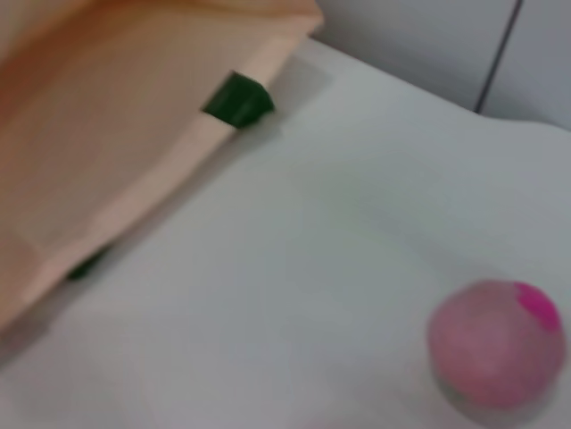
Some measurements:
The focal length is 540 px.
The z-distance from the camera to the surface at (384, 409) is 28.0 cm.
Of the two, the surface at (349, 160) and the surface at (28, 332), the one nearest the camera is the surface at (28, 332).
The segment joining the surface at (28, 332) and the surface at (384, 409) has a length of 20.0 cm.
